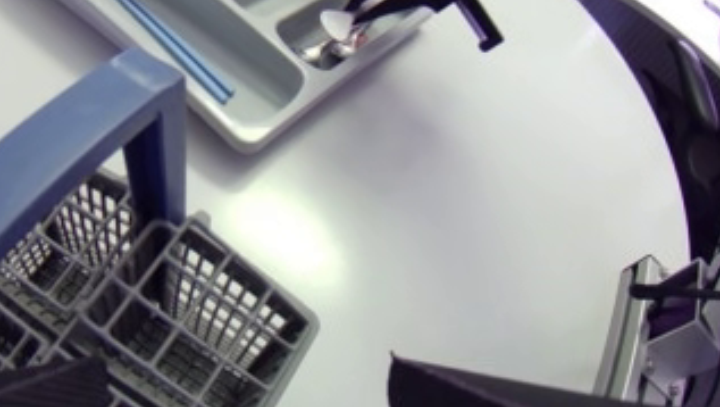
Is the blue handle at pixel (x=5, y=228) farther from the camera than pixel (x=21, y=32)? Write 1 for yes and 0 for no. 0
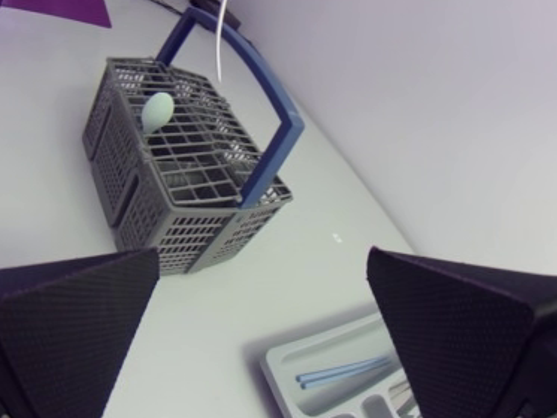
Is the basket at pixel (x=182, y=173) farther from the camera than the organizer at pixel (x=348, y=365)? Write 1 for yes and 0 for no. 0
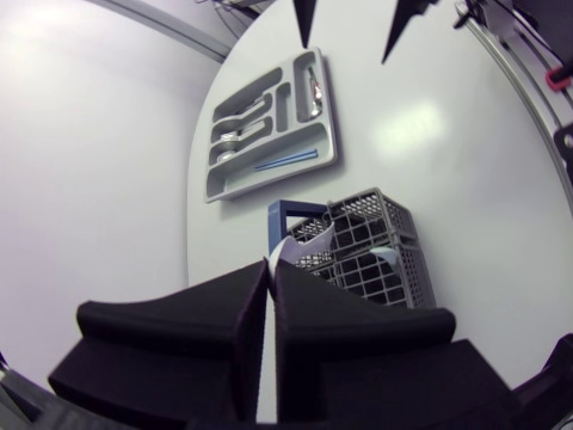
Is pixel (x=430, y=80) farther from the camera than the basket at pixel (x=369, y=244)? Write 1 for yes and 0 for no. 1
